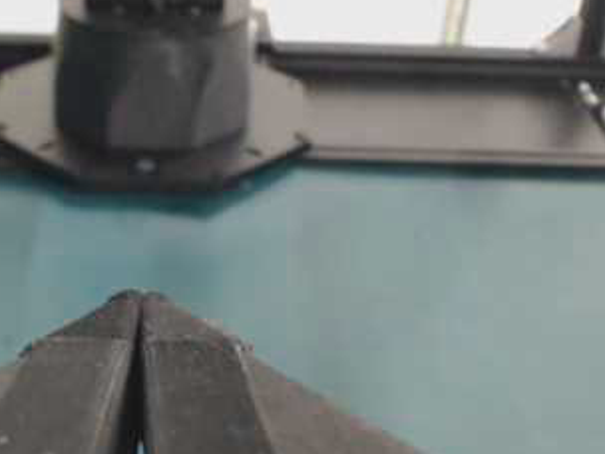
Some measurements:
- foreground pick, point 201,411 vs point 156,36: point 201,411
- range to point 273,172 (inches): 31.6
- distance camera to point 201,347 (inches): 5.5
